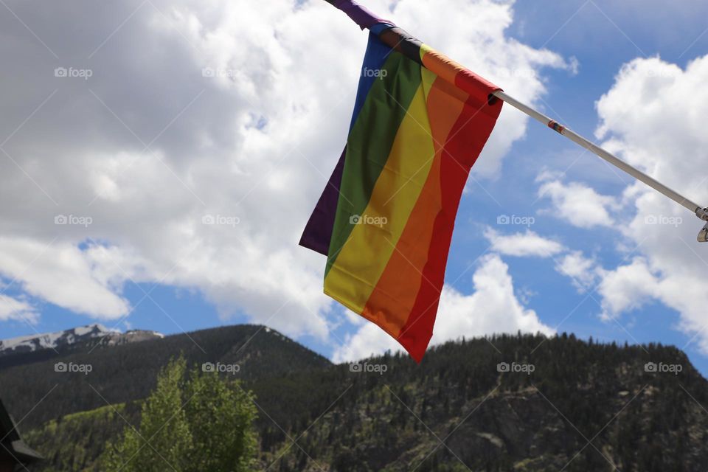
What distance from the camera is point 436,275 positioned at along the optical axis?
7.57 metres

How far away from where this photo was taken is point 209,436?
33719 millimetres

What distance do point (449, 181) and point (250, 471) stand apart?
95.8 ft

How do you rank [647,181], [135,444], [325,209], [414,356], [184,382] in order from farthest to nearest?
[184,382], [135,444], [325,209], [414,356], [647,181]

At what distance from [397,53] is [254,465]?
36780 mm

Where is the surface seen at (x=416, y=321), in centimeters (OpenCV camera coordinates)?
(73, 100, 751)

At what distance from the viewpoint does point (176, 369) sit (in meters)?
36.1

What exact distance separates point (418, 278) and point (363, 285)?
720 mm

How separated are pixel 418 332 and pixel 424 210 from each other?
56.8 inches

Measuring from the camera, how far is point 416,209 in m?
7.72

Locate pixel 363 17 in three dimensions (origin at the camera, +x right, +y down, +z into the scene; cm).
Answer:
(11, -270, 793)

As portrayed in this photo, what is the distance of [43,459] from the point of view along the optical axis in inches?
968

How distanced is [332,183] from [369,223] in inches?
32.7

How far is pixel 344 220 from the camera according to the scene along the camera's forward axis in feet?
26.6

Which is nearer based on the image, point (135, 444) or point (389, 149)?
point (389, 149)

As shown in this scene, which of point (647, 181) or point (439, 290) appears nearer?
point (647, 181)

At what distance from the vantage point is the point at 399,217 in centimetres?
789

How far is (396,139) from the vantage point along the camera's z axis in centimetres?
806

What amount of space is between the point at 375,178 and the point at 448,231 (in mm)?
1194

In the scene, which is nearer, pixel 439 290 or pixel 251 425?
pixel 439 290

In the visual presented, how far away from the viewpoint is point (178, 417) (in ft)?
111

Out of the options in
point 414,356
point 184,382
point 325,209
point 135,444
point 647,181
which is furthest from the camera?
point 184,382

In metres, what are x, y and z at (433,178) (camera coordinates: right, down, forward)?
(0.94, -0.68, 7.60)
